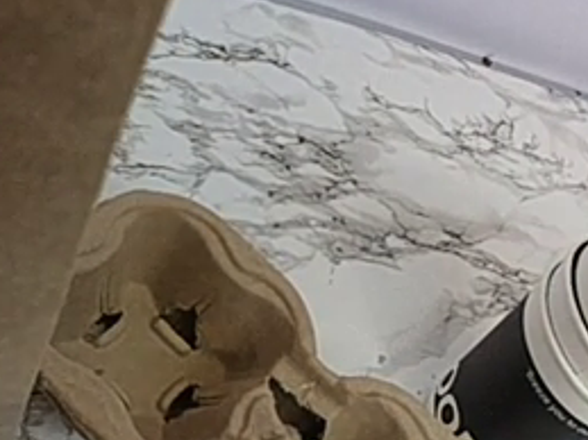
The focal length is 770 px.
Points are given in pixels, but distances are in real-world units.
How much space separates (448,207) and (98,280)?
0.281 meters

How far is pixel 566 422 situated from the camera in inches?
12.24

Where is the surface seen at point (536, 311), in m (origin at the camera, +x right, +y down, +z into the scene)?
(0.104, 0.039, 0.315)

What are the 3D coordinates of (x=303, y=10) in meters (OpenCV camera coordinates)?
(0.007, -0.161, 0.573)

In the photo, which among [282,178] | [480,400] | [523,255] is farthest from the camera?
[523,255]

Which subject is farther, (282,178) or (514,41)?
(514,41)

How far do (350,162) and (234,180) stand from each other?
3.54 inches

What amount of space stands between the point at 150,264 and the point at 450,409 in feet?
0.536

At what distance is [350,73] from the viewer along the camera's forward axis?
539 mm

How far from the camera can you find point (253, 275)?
30.8 cm

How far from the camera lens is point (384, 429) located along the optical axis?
0.305 m

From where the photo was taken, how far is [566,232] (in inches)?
21.94

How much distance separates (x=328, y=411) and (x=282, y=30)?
1.023 feet

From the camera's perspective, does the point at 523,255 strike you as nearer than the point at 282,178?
No

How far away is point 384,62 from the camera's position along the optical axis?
569 mm

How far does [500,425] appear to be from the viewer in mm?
337

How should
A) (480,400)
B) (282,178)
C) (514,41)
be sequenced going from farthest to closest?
(514,41) → (282,178) → (480,400)

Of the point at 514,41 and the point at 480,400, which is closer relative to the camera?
the point at 480,400

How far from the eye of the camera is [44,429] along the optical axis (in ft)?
0.961

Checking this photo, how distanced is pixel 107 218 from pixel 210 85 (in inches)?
7.60

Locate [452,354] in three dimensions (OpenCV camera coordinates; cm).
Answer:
(9.1, 7.7, 42.6)

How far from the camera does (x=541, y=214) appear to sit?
0.554 meters

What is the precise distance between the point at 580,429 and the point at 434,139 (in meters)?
0.276
